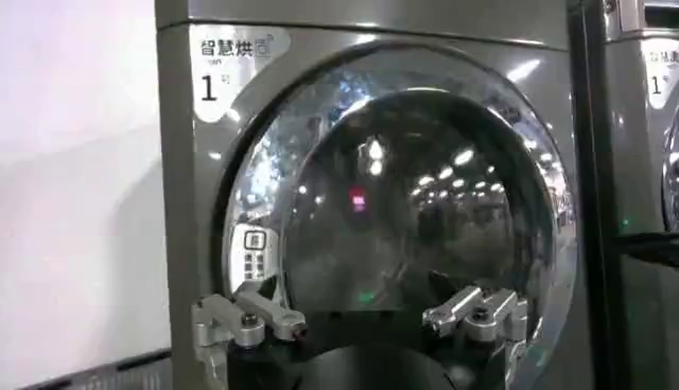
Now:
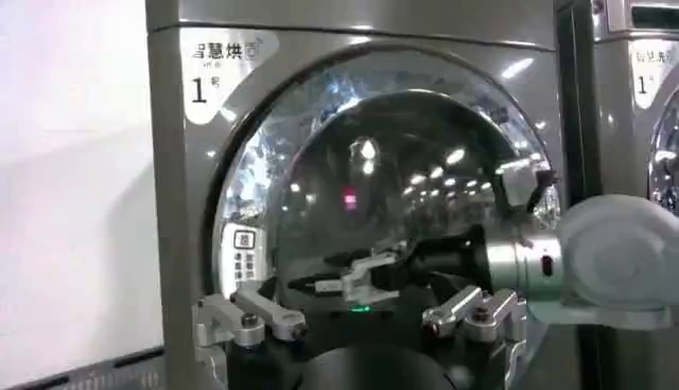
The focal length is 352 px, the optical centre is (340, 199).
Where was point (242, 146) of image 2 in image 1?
[252, 146]
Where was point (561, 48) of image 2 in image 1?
[573, 48]
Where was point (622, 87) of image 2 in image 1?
[635, 87]
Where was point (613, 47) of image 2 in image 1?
[626, 47]
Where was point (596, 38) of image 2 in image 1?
[608, 38]
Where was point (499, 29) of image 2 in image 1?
[510, 28]
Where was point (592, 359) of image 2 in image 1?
[605, 364]
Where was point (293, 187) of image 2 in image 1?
[302, 187]
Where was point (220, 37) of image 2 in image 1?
[230, 34]
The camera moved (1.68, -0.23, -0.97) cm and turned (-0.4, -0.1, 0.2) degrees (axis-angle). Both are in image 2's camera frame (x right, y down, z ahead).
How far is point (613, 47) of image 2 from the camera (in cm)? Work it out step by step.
Same point in image 1: (626, 47)
Lens distortion: small
Without the rotation = (626, 47) rotated by (0.4, 0.1, -0.2) degrees = (627, 43)
Parallax in x = 627 - 613 = 14 px
Pixels from centre = 627 - 340 = 287 px
Depth = (focal length * move right - pixels from centre * move ahead) / parallax = (352 * 1.68 - 287 * (-0.97)) / 14 = (591.36 - (-278.39)) / 14 = 869.75 / 14 = 62.1 cm
